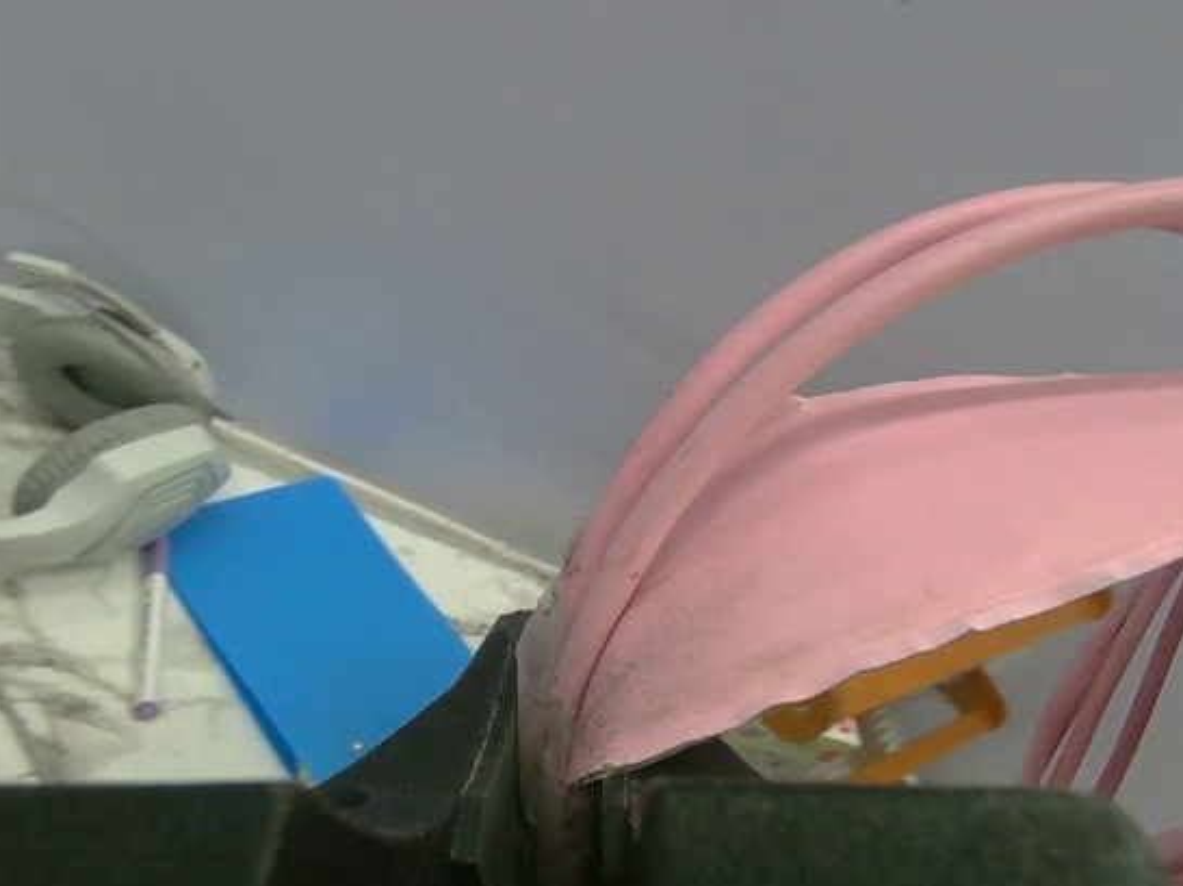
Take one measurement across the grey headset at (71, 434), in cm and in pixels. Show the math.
Actual size: about 17.1 cm
Endpoints: (71, 267), (71, 562)
Size in pixels = 562 - 267 = 295 px
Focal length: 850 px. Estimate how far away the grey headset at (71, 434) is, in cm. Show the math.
Depth = focal length * actual size / size in pixels = 850 * 17.1 / 295 = 49.3 cm
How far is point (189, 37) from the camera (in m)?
0.44
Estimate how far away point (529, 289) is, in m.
0.56
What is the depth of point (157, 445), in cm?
48.1
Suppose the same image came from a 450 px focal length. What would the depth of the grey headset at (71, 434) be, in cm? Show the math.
Depth = focal length * actual size / size in pixels = 450 * 17.1 / 295 = 26.1 cm
